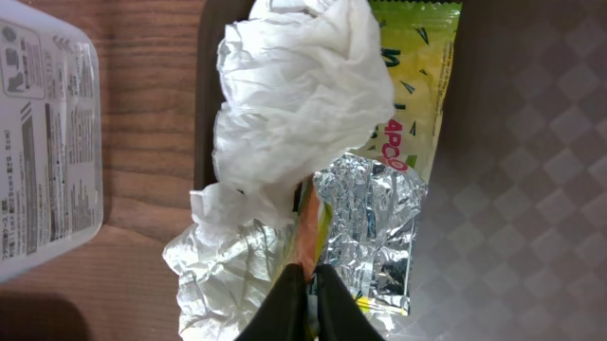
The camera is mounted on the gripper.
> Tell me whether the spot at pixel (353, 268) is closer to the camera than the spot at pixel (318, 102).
no
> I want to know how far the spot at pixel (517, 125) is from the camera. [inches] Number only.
5.3
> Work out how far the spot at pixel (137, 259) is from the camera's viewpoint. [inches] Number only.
6.7
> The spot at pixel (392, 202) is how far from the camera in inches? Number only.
4.7
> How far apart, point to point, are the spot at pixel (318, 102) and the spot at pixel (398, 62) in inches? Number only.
1.6
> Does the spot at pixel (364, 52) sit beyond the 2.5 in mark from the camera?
yes
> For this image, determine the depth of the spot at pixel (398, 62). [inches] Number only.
4.7
